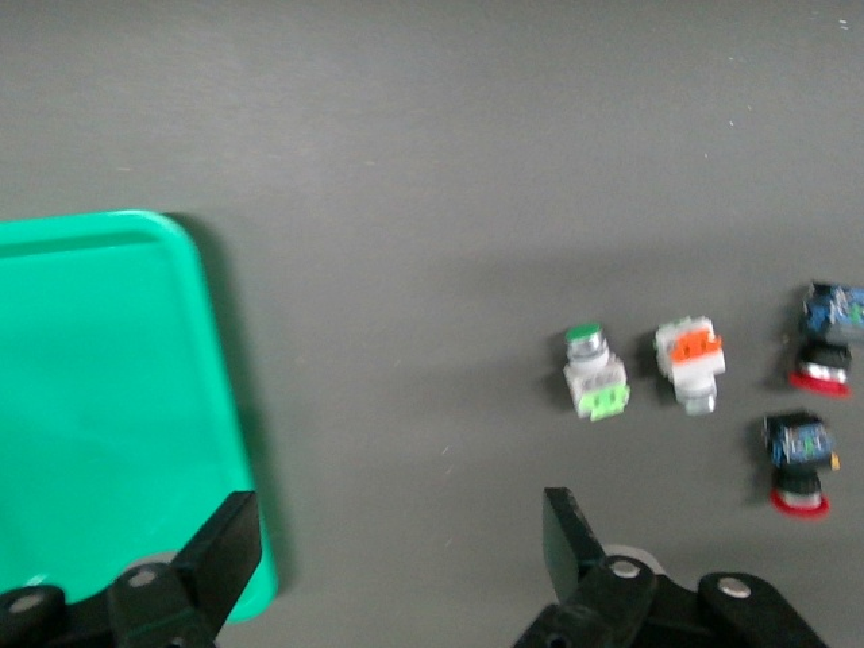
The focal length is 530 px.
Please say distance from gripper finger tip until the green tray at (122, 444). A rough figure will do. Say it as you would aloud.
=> thirty-four centimetres
